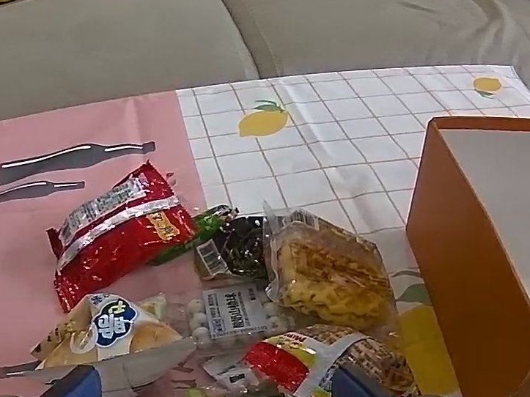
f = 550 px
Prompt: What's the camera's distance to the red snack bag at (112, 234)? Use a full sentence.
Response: From the viewpoint of this photo, the red snack bag at (112, 234) is 41.8 cm away.

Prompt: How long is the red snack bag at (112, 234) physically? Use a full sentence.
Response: The actual length of the red snack bag at (112, 234) is close to 11.1 cm.

